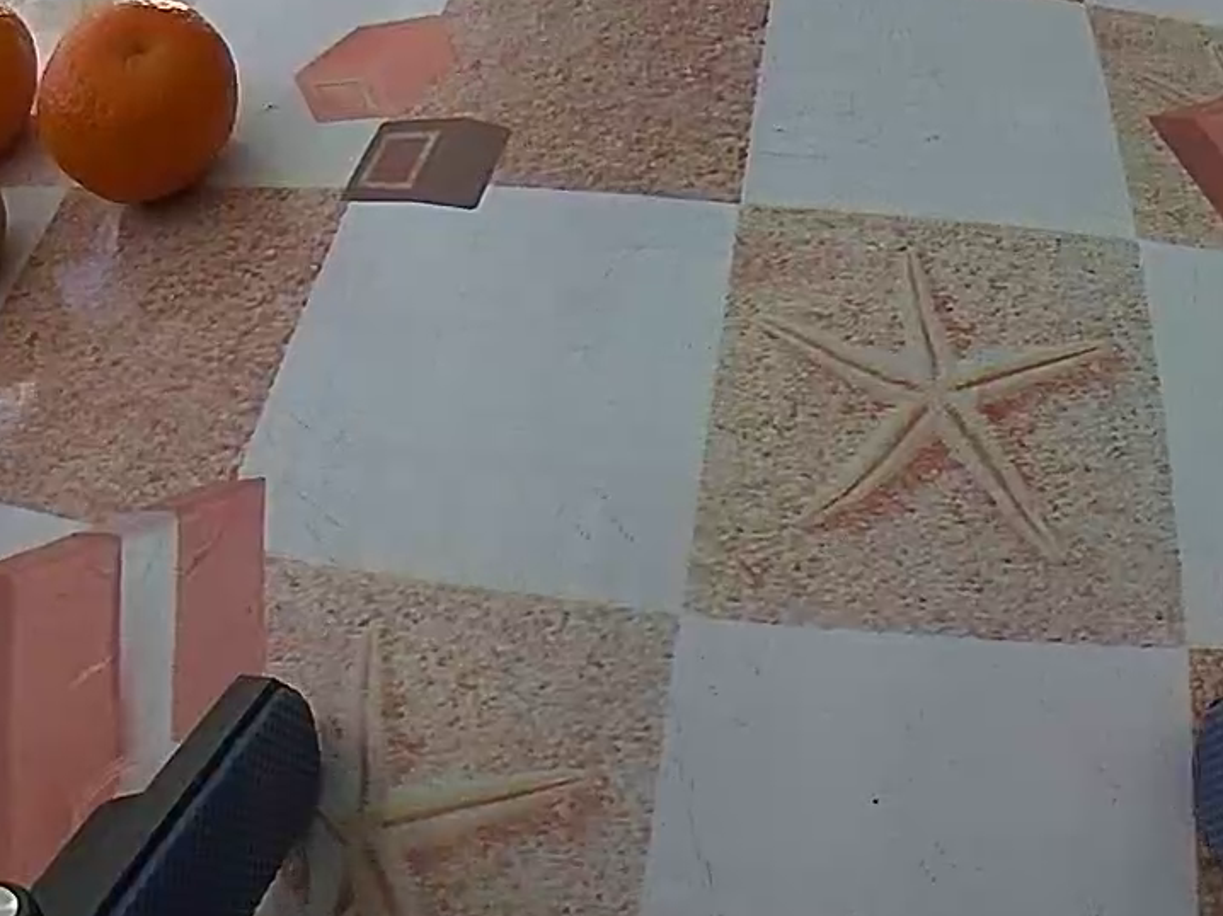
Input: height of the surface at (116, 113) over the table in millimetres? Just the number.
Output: 23
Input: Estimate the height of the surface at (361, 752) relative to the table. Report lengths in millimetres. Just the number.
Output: 0
